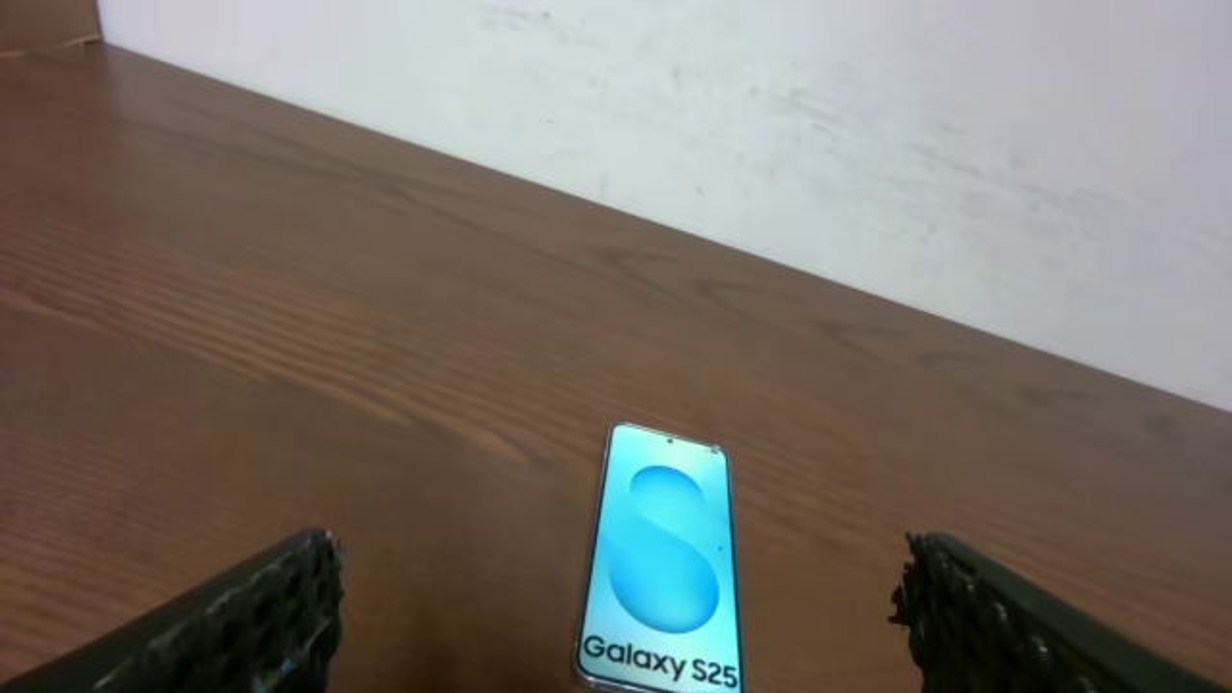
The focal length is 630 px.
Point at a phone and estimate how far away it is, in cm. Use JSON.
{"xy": [661, 613], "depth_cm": 26.3}
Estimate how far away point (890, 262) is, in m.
0.605
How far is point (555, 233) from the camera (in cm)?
52.8
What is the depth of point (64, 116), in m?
0.457
